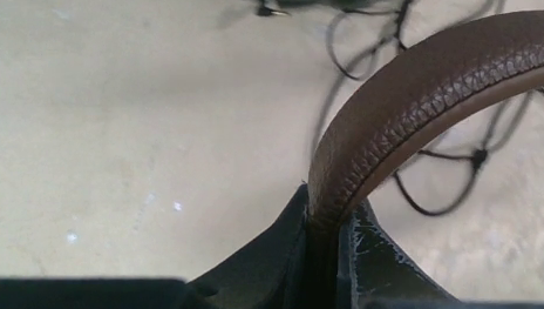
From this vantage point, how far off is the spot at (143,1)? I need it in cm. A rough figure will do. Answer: 38 centimeters.
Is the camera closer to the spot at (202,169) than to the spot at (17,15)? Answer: No.
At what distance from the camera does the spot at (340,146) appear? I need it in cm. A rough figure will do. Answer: 10 centimeters.
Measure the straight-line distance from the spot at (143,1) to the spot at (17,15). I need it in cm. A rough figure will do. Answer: 8 centimeters.
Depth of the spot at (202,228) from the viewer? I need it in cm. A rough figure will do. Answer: 41 centimeters.
